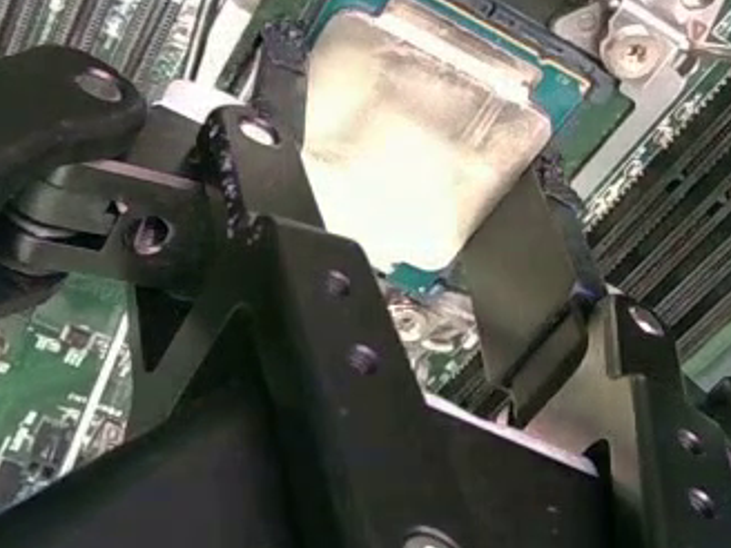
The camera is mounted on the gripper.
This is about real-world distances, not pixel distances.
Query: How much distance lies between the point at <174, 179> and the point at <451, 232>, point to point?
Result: 0.067 metres.
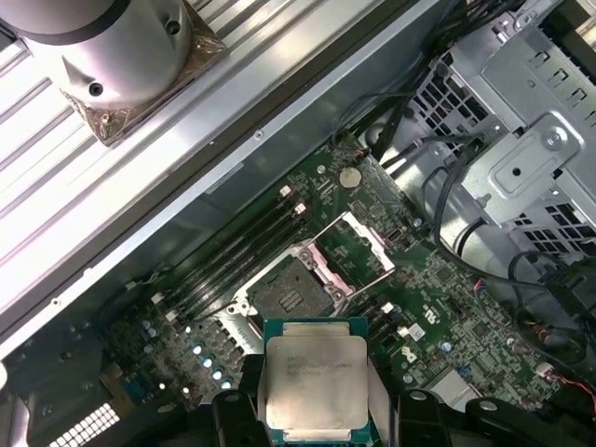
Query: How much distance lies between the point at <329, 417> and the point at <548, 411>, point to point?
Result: 0.275 metres.
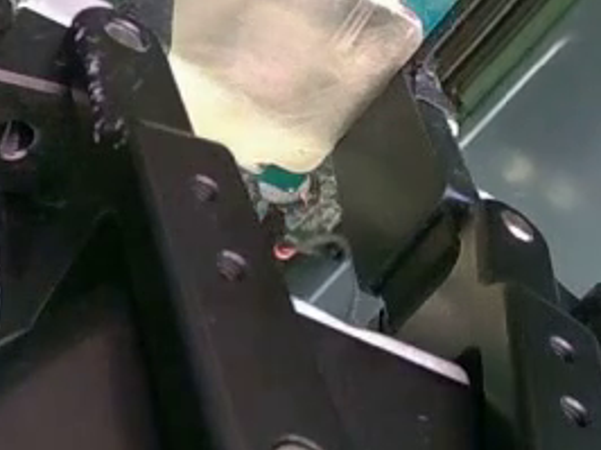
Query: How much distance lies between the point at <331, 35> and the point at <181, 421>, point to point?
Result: 0.090 metres.
